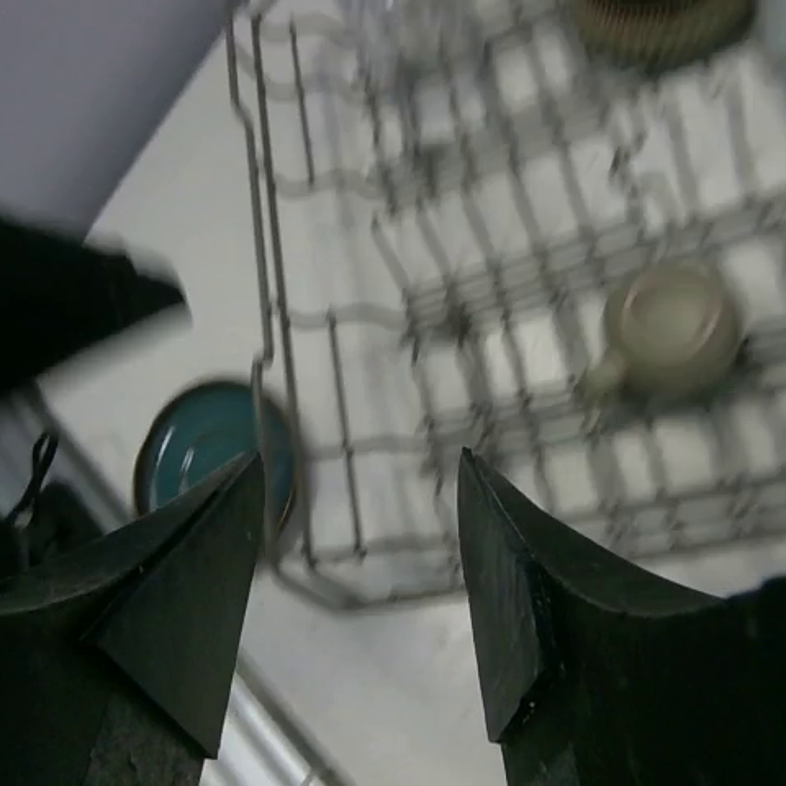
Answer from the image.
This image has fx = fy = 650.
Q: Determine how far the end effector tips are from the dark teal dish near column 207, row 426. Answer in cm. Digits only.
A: 33.4
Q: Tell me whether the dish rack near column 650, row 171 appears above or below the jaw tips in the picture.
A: above
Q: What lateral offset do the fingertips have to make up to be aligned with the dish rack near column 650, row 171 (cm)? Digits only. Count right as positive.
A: 16.0
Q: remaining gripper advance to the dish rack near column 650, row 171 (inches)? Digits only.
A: 10.0
